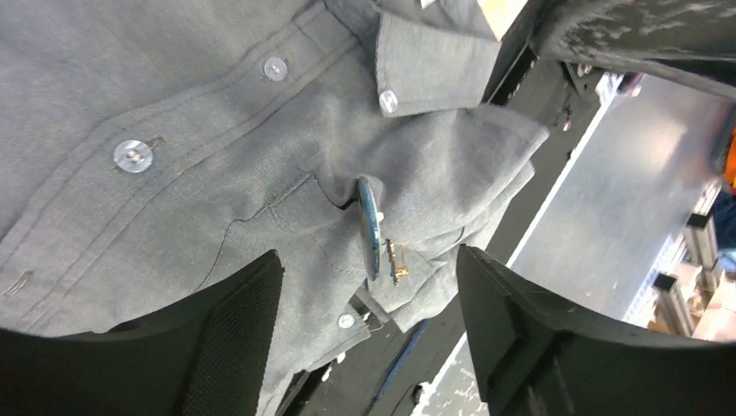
the round teal brooch at (370, 227) depth from viewpoint: 153 millimetres
distance from camera to the grey collared button-up shirt at (217, 130): 168 millimetres
the spot at pixel (356, 366)/the spot at pixel (397, 285) farther from lens: The spot at pixel (356, 366)
range to the spot at pixel (307, 179): 167 millimetres
estimated 3D distance, the grey collared button-up shirt at (217, 130) to the round teal brooch at (370, 227): 83 millimetres
